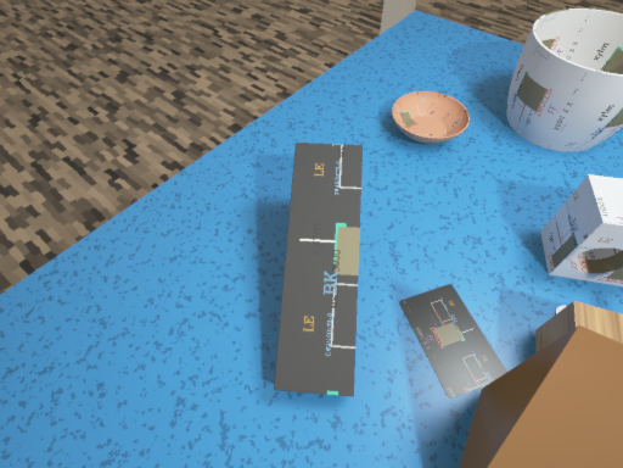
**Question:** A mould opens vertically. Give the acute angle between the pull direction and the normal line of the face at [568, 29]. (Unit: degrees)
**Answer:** 89

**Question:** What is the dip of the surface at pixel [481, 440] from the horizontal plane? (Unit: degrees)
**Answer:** 90

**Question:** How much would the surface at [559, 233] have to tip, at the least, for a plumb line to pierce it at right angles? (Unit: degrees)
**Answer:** 90

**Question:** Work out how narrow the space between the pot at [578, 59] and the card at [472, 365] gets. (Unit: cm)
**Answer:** 23.1

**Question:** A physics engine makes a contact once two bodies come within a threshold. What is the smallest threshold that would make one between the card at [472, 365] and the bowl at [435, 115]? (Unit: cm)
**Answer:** 17.4

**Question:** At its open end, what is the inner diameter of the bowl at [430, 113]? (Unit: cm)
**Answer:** 8.9

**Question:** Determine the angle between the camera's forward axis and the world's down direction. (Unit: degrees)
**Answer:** 36

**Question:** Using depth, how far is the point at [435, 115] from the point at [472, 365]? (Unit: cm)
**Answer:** 31.6

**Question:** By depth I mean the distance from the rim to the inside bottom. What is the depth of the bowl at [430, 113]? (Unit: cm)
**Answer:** 2.3

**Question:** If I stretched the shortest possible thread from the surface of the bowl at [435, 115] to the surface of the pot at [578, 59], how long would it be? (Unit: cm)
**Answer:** 5.5

